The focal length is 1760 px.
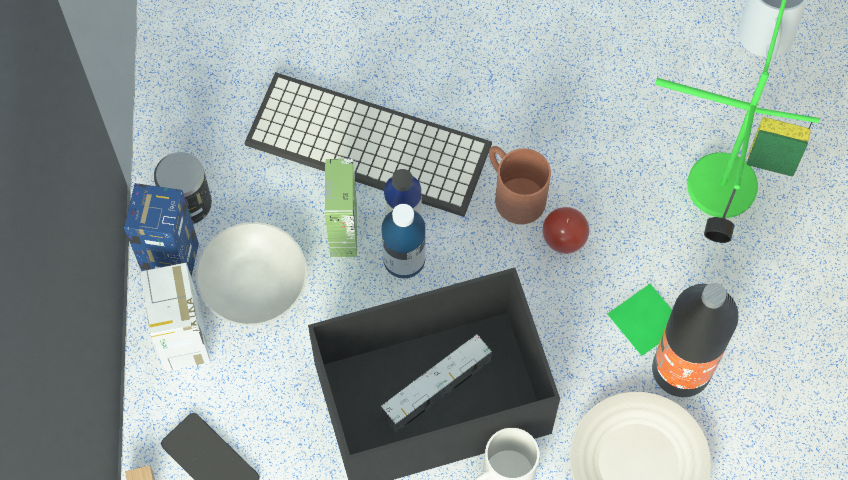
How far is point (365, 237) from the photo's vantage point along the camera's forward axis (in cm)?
265.2

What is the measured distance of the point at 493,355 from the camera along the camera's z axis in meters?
2.578

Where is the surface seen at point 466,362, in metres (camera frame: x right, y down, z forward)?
(0.061, 0.176, 2.524)

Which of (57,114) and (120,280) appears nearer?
(57,114)

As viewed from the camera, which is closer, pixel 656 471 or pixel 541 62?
pixel 656 471

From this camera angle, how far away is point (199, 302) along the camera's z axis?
8.557 ft

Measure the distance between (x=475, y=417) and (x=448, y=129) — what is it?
45.9 centimetres

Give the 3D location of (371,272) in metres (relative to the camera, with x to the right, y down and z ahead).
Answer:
(-0.079, 0.049, 2.631)

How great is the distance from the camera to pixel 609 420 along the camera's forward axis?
2533 millimetres

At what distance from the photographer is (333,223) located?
252.0cm

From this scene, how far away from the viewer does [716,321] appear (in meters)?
2.316

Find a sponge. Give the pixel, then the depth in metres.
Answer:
(778, 146), 2.465 metres

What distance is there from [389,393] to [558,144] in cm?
47.8

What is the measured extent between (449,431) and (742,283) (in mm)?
548

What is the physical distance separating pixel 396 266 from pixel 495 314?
16.3 cm

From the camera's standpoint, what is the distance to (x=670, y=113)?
2.733 m

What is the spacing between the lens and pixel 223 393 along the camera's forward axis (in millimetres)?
2558

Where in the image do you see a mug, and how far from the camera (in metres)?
[765,23], 2.405 metres

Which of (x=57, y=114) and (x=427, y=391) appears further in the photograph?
(x=57, y=114)
